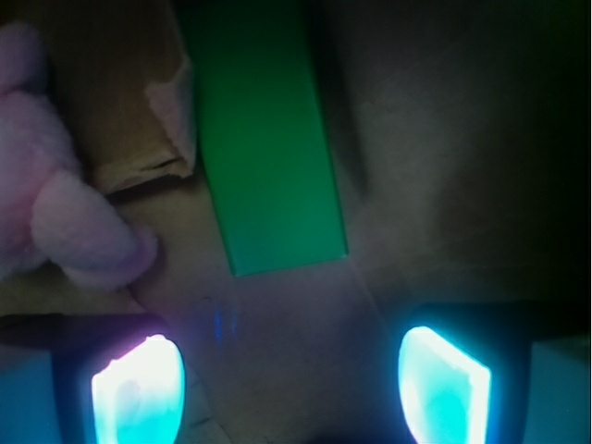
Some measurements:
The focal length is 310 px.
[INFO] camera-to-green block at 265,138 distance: 7.4 centimeters.
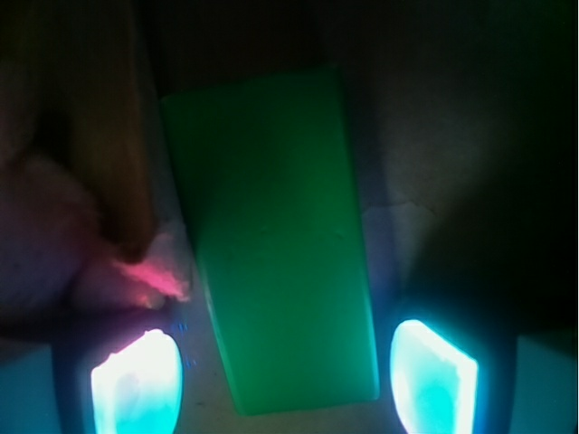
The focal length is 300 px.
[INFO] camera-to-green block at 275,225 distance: 7.6 centimeters.
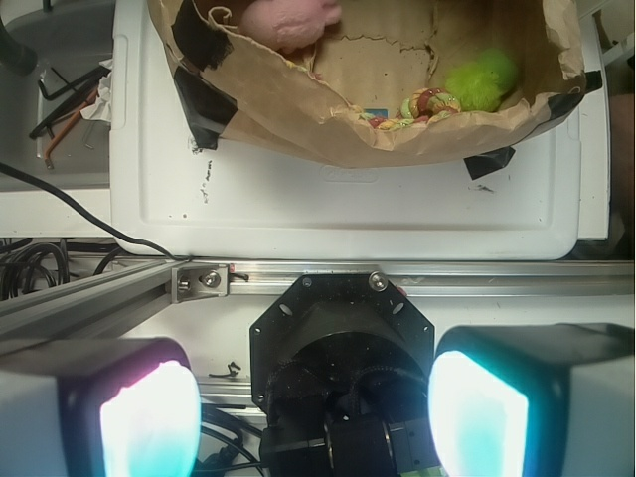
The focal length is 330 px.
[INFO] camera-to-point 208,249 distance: 28.3 centimeters.
